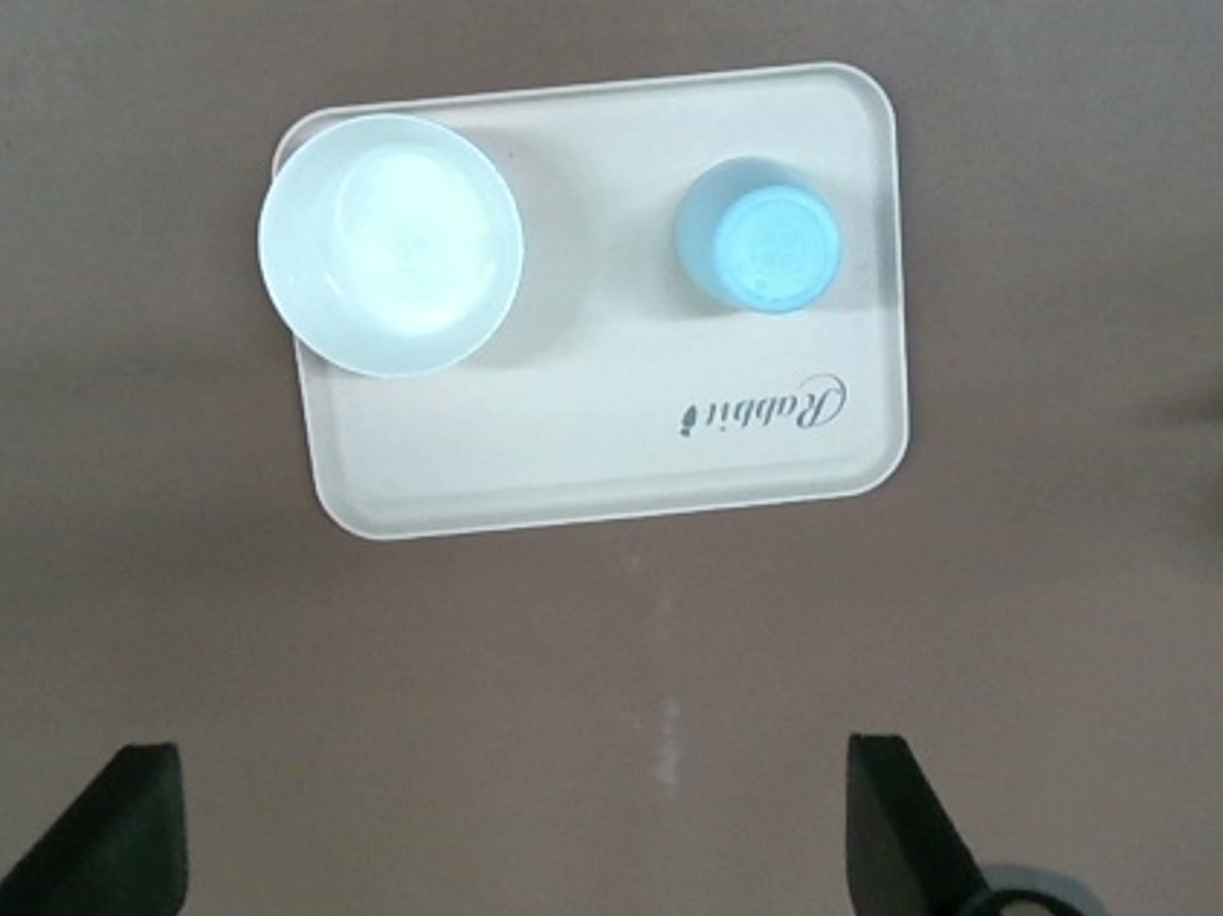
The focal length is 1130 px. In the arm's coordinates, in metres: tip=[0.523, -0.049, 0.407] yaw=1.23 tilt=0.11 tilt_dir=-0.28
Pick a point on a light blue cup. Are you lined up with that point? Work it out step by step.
Light blue cup: at (752, 233)
Going straight down, the gripper lands at: (566, 299)
Gap right in the picture: about 0.080 m
Gap up in the picture: about 0.042 m
Picture right, in the arm's axes = (cos(yaw), sin(yaw)) = (cos(1.23), sin(1.23)) = (0.334, 0.942)
Picture up, in the arm's axes = (-sin(yaw), cos(yaw)) = (-0.942, 0.334)
Move = gap right * picture right + gap up * picture up = 0.080 * (0.334, 0.942) + 0.042 * (-0.942, 0.334) = (-0.013, 0.089) m
Goal = tip + move = (0.523, -0.049) + (-0.013, 0.089) = (0.510, 0.040) m
Length of the move = sqrt((-0.013)^2 + 0.089^2) = 0.090 m
Lined up (within 0.02 m)? 0.090 >= 0.02, so no
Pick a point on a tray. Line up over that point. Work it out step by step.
Tray: at (624, 395)
Going straight down, the gripper lands at: (566, 299)
Gap right in the picture: about 0.029 m
Gap up in the picture: about -0.050 m
Picture right, in the arm's axes = (cos(yaw), sin(yaw)) = (cos(1.23), sin(1.23)) = (0.334, 0.942)
Picture up, in the arm's axes = (-sin(yaw), cos(yaw)) = (-0.942, 0.334)
Move = gap right * picture right + gap up * picture up = 0.029 * (0.334, 0.942) + (-0.050) * (-0.942, 0.334) = (0.057, 0.011) m
Goal = tip + move = (0.523, -0.049) + (0.057, 0.011) = (0.580, -0.038) m
Length of the move = sqrt(0.057^2 + 0.011^2) = 0.058 m
Lined up already (within 0.02 m)? 0.058 >= 0.02, so no
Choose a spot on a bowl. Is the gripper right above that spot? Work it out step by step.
Bowl: at (392, 236)
Going straight down, the gripper lands at: (566, 299)
Gap right in the picture: about -0.083 m
Gap up in the picture: about 0.035 m
Picture right, in the arm's axes = (cos(yaw), sin(yaw)) = (cos(1.23), sin(1.23)) = (0.334, 0.942)
Picture up, in the arm's axes = (-sin(yaw), cos(yaw)) = (-0.942, 0.334)
Move = gap right * picture right + gap up * picture up = -0.083 * (0.334, 0.942) + 0.035 * (-0.942, 0.334) = (-0.061, -0.066) m
Goal = tip + move = (0.523, -0.049) + (-0.061, -0.066) = (0.462, -0.115) m
Length of the move = sqrt((-0.061)^2 + (-0.066)^2) = 0.090 m
Lined up (within 0.02 m)? 0.090 >= 0.02, so no
